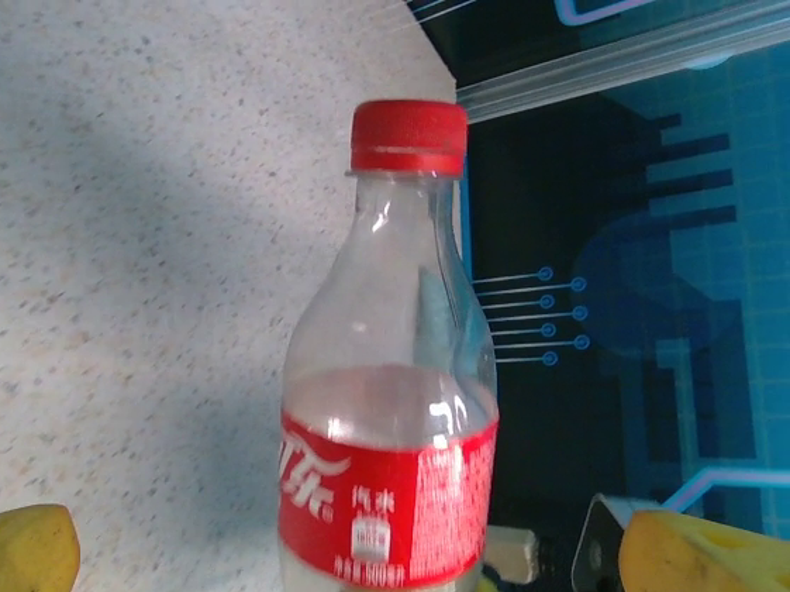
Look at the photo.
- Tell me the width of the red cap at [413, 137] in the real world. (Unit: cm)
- Roughly 1.6 centimeters.
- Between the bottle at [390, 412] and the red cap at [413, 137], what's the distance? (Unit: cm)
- Roughly 6.8 centimeters.
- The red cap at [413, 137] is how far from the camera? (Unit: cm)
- Roughly 13.0 centimeters.
